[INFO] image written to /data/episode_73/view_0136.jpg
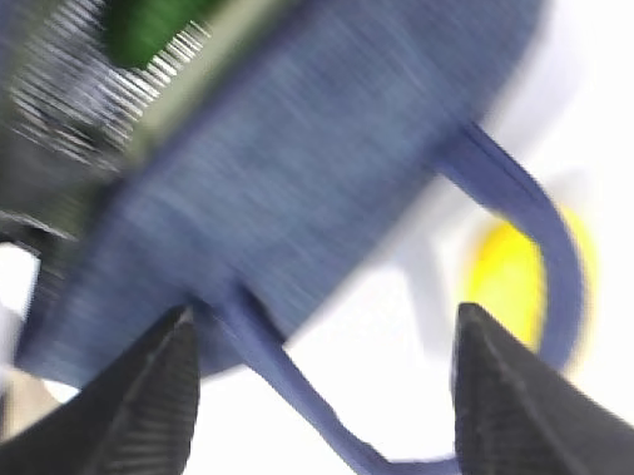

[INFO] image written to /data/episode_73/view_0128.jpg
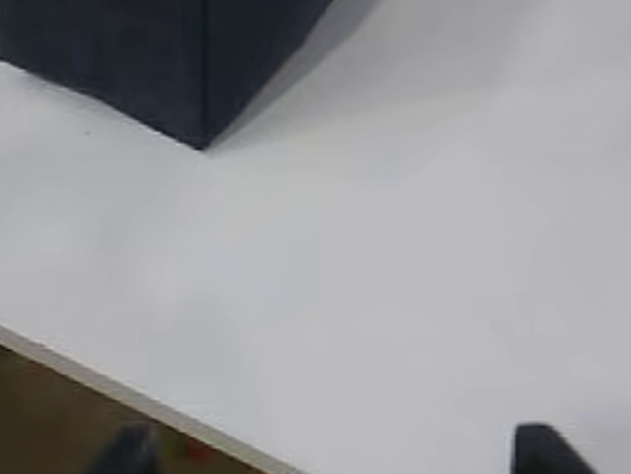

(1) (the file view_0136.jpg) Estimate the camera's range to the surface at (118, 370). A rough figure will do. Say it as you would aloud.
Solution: nine centimetres
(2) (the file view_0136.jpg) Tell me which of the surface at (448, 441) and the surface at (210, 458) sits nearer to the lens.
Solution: the surface at (448, 441)
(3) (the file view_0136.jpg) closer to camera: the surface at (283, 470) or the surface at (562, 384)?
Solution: the surface at (562, 384)
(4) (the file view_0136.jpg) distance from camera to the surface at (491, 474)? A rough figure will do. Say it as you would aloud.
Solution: nine centimetres
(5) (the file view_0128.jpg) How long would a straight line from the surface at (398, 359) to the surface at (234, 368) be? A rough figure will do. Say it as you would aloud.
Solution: seven centimetres
